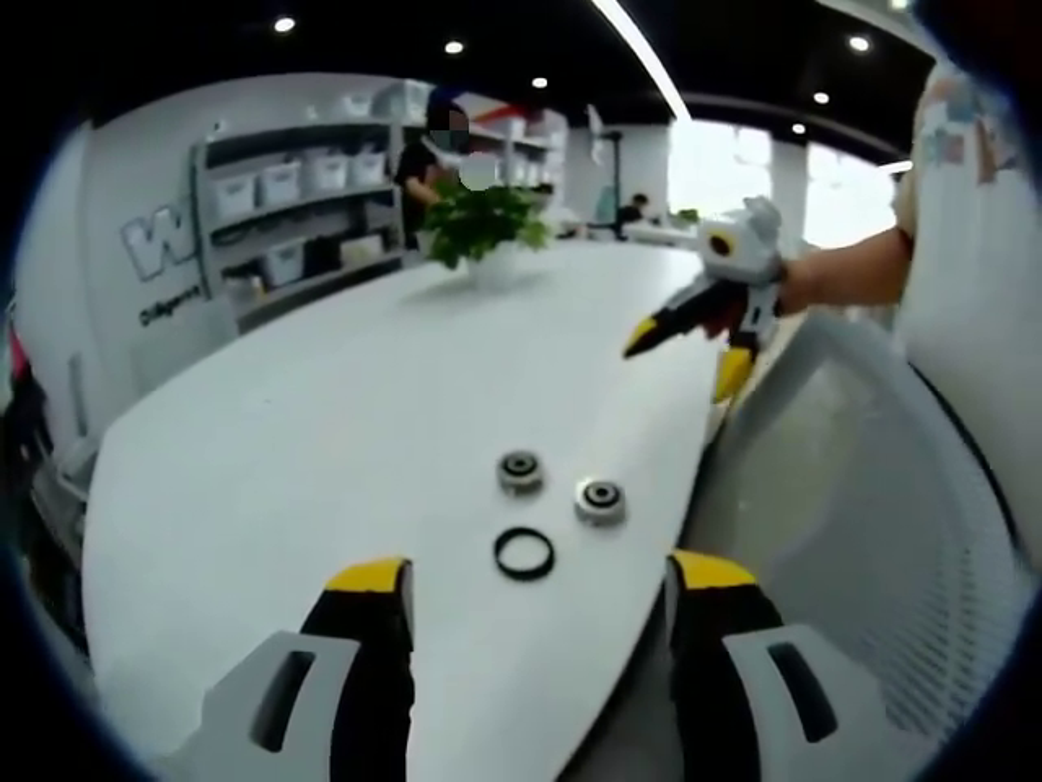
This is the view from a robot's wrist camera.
Operator: Give your best guess for how wide the small metal wheel at (598, 497) is.
Robot: 1.5in
Operator: What's the camera's distance to the potted plant at (479, 228)?
Robot: 30.5in
Operator: how far the small metal wheel at (598, 497) from the potted plant at (479, 228)
Robot: 29.0in
